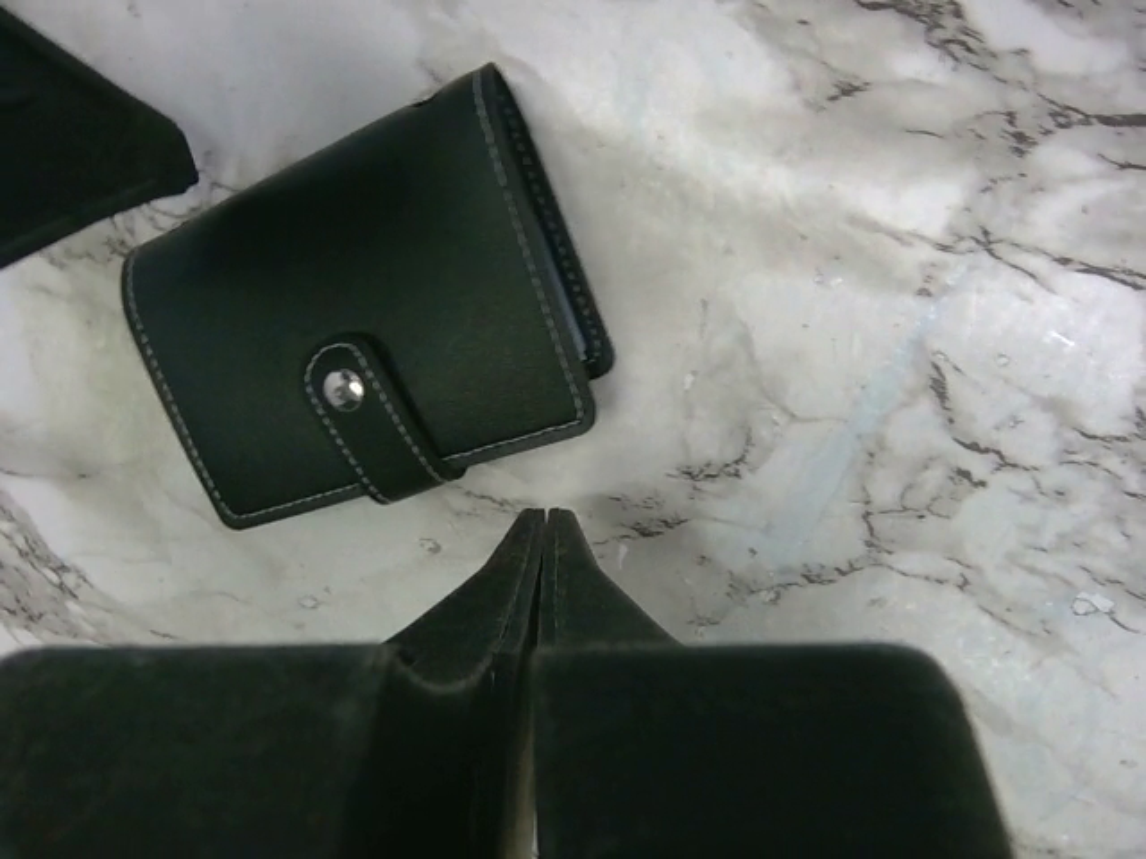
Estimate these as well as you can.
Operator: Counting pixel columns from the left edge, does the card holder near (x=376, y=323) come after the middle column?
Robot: no
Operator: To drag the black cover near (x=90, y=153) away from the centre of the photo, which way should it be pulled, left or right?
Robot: left
